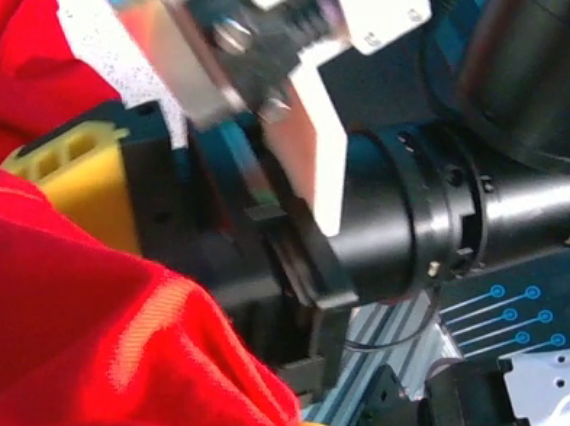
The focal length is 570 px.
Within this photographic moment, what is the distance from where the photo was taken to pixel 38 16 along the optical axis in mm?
393

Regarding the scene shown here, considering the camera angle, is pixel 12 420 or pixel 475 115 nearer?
pixel 12 420

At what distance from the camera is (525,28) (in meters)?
0.135

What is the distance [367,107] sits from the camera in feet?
2.440

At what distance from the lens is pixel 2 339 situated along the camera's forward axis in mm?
87

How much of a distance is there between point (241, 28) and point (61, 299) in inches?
2.33

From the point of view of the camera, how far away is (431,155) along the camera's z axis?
173 mm

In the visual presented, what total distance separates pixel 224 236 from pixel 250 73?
1.68 inches

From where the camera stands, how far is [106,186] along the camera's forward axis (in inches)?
6.39

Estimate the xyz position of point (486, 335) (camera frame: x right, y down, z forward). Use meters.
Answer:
(0.274, 0.167, 0.760)

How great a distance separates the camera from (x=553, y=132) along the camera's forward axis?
0.491 feet

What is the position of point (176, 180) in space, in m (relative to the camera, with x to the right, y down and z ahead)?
(-0.032, -0.009, 0.167)

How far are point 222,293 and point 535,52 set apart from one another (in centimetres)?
9.4

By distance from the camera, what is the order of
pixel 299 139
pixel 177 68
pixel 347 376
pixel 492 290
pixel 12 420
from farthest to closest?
pixel 492 290 → pixel 347 376 → pixel 299 139 → pixel 177 68 → pixel 12 420

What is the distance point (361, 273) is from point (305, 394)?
3.8 cm

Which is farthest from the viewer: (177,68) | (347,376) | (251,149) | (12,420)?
(347,376)

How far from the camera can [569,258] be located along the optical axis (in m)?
0.698

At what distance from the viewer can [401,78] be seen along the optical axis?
717 millimetres

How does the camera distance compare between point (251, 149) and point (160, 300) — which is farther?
point (251, 149)

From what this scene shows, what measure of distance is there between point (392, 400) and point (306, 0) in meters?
0.518

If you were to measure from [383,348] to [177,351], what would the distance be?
55.8 centimetres

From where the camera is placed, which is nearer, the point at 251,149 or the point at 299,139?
the point at 299,139

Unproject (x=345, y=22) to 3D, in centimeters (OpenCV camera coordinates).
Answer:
(1.2, -3.8, 11.6)
